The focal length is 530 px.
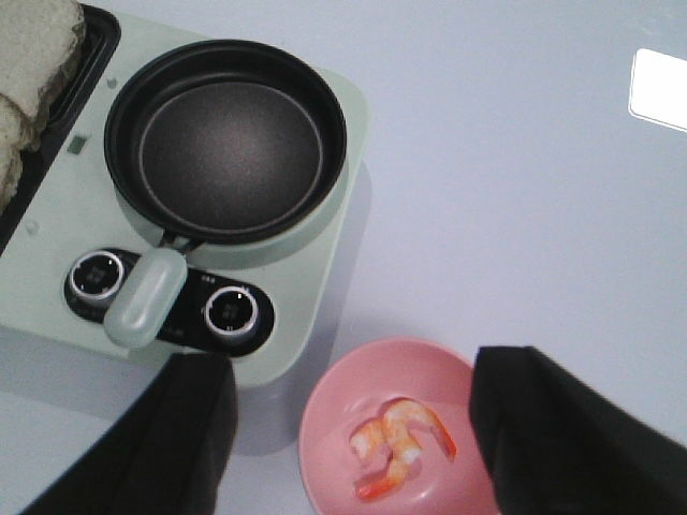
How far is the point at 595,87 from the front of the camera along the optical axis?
0.522 m

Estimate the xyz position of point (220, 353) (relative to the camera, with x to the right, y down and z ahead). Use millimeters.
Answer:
(-74, 67, 329)

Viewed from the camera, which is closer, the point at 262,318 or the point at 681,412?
the point at 262,318

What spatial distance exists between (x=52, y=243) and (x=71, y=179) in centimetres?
4.7

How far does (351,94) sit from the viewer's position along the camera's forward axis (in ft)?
1.358

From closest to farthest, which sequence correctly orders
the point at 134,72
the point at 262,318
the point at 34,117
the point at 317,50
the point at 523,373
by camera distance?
the point at 523,373
the point at 262,318
the point at 34,117
the point at 134,72
the point at 317,50

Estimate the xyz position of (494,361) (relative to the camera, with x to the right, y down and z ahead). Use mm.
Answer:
(28, 21, 97)

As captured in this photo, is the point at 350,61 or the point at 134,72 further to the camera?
the point at 350,61

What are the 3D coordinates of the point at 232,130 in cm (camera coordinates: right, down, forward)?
(-8.0, -8.5, 39.3)

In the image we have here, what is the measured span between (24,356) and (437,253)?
0.316 m

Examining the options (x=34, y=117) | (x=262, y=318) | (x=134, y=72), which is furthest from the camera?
(x=134, y=72)

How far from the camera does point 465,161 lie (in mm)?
474

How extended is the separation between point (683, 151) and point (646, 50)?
0.391 ft

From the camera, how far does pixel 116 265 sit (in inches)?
12.69

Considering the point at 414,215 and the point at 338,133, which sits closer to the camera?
the point at 338,133

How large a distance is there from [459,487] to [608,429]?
1.012 feet

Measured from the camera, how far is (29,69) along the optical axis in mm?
372

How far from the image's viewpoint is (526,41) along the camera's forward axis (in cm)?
53.5

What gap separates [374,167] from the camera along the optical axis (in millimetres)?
461

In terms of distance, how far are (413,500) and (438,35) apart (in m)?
0.416

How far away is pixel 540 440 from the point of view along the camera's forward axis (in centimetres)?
7.8

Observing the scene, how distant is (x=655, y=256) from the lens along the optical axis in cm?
45.8

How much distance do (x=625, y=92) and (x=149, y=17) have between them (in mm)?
460
